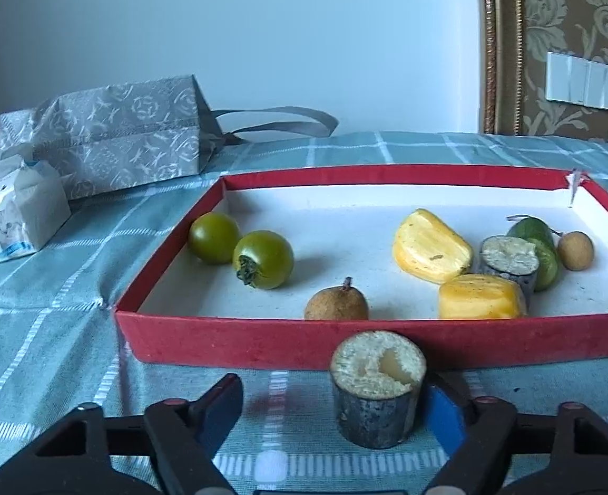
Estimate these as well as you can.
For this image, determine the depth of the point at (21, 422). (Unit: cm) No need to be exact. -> 15
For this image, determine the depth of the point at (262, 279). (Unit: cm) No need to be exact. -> 22
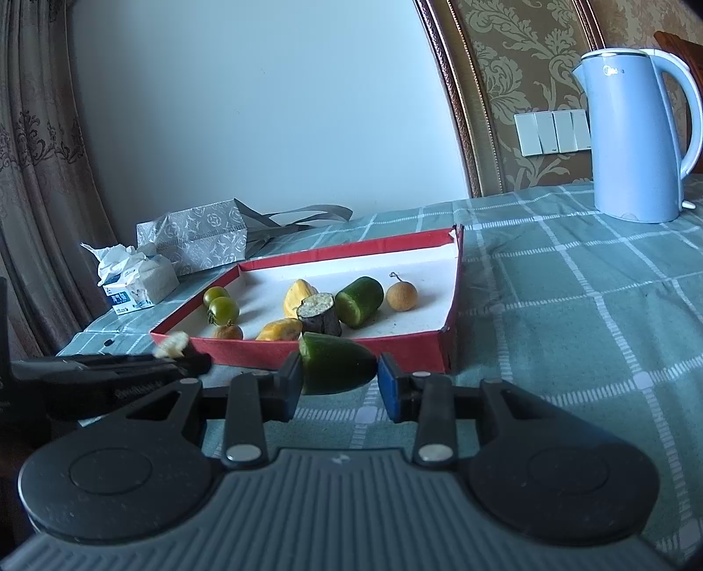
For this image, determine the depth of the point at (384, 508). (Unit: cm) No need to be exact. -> 4
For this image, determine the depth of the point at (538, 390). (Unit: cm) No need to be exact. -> 16
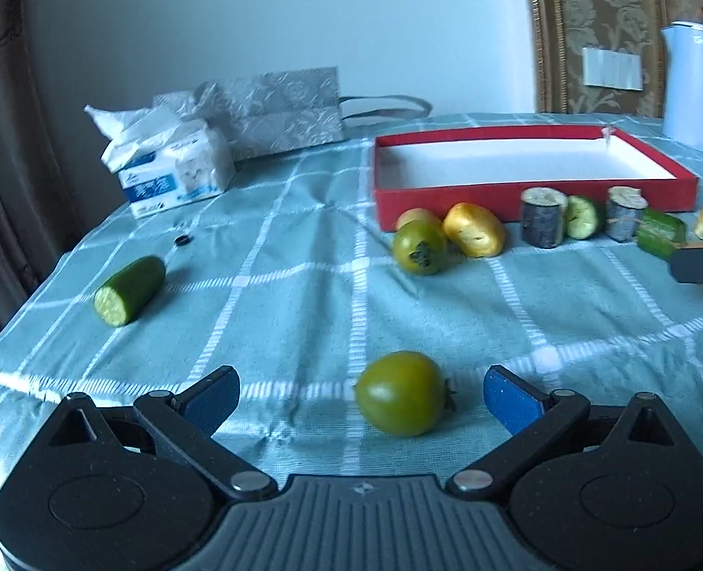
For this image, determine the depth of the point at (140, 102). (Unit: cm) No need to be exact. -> 75
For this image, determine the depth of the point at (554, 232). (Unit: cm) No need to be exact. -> 23
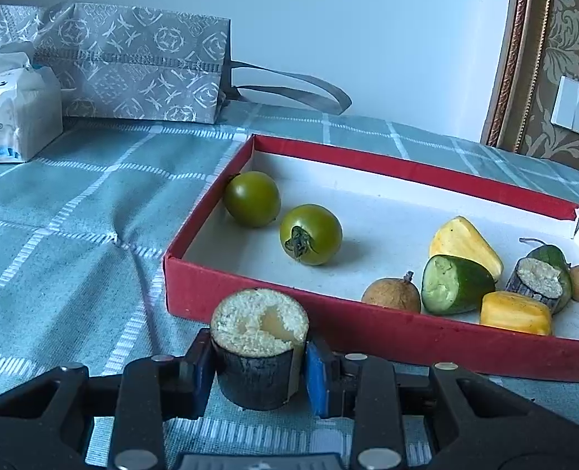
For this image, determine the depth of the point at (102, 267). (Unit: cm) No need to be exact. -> 21
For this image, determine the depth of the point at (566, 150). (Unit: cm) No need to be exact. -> 63
